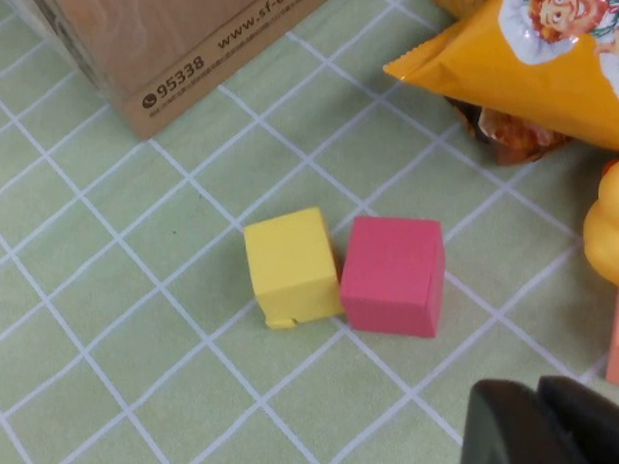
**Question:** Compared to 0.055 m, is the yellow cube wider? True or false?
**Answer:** False

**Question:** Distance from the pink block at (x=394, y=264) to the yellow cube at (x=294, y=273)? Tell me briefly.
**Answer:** From the yellow cube at (x=294, y=273) to the pink block at (x=394, y=264) it is 0.041 m.

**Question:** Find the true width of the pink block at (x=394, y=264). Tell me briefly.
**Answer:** Side to side, the width of the pink block at (x=394, y=264) is about 0.039 m.

